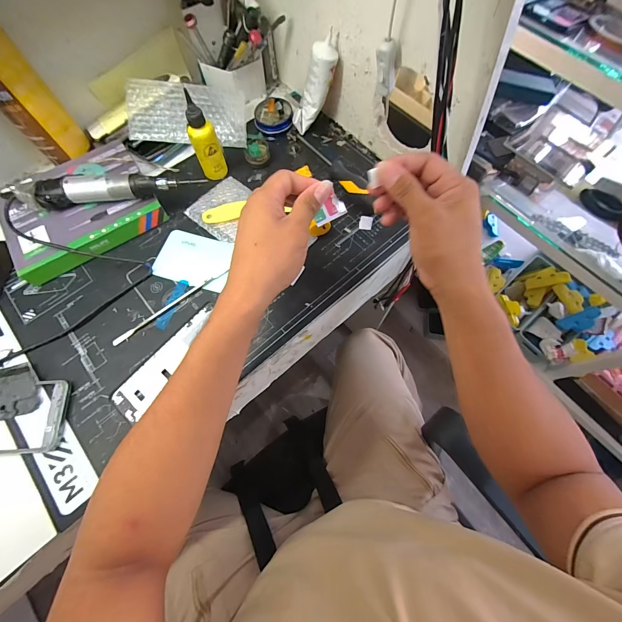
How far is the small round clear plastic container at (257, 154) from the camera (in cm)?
46.1
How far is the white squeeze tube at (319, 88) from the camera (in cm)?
43.4
